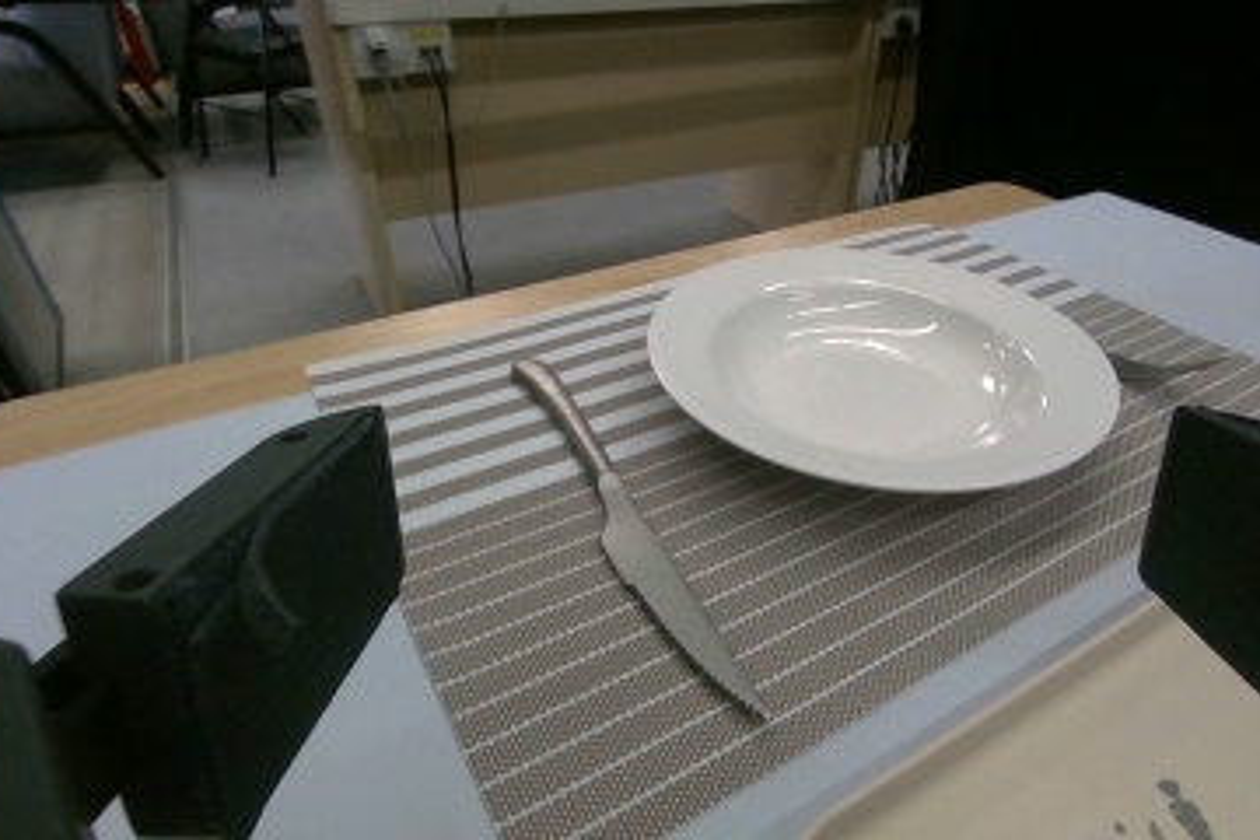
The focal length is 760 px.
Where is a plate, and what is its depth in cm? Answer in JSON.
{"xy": [887, 358], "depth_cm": 40.1}
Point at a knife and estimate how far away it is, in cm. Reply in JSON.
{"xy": [638, 533], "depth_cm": 29.5}
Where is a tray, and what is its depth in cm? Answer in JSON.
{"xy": [1069, 771], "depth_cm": 22.0}
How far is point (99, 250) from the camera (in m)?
2.169
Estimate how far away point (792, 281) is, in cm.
42.1
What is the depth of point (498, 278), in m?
2.139
